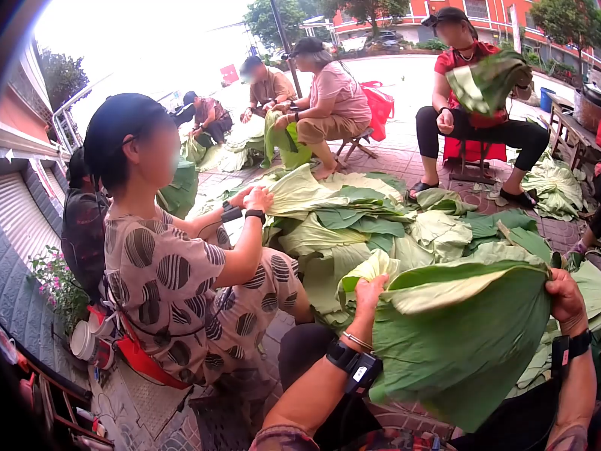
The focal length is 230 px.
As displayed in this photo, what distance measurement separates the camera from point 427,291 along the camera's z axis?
0.217m

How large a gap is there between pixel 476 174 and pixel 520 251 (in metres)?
0.772

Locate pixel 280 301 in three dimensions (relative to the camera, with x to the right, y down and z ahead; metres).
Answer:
(-0.058, 0.210, 0.619)

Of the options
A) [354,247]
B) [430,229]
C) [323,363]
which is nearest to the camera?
[323,363]

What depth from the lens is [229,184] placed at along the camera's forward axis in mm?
1866

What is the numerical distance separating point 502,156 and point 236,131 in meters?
2.008

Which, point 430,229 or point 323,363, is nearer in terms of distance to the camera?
point 323,363

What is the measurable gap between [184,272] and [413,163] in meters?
1.447

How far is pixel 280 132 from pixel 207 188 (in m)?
0.936

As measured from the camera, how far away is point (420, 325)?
0.770 feet

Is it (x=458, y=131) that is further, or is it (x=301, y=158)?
(x=301, y=158)

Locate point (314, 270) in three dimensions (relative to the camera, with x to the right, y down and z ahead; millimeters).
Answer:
(47, 149, 760)

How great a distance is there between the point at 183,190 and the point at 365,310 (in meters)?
1.251

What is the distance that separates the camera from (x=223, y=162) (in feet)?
7.166

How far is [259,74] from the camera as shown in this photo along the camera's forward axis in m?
1.675

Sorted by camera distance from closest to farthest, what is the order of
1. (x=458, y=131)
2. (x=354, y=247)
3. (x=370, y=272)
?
(x=370, y=272) → (x=354, y=247) → (x=458, y=131)

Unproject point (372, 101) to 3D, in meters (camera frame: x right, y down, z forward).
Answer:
(0.463, -0.831, 1.327)

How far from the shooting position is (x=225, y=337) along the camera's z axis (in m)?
0.514

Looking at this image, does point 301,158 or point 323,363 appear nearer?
point 323,363

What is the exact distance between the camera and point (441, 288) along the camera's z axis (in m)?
0.214

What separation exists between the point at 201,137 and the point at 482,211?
106.23 inches

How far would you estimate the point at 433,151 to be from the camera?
978mm

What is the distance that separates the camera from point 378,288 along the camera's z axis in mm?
348
